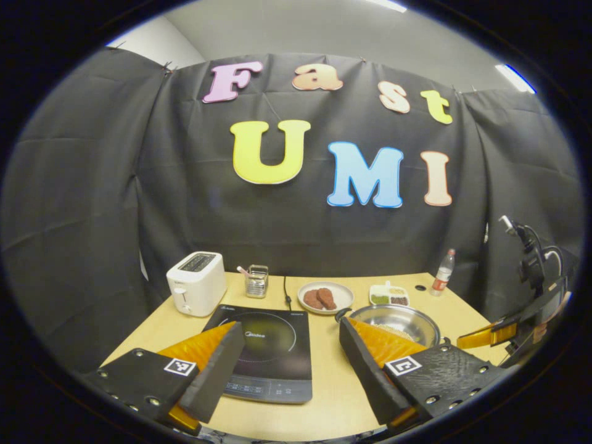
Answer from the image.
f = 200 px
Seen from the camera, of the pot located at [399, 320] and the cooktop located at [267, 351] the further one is the pot.
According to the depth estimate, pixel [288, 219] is 87.4 centimetres from the camera.
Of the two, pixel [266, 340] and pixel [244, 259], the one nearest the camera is pixel [266, 340].
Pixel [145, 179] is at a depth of 79.2 centimetres.
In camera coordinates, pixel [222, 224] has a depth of 86.5 centimetres.
